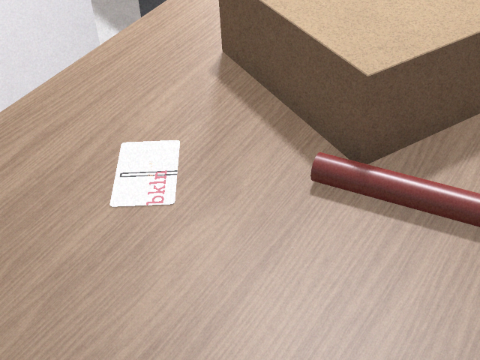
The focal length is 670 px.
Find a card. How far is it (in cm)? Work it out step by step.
Pixel: (146, 174)
Edge pixels: (115, 173), (177, 173)
Apparent span = 177 - 115 = 62 px
True span ≈ 5.4 cm
Depth = focal length × true span / apparent span = 670 × 5.4 / 62 = 58.4 cm
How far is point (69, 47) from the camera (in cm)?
211.2
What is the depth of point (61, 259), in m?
0.515
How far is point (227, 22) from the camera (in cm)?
69.9
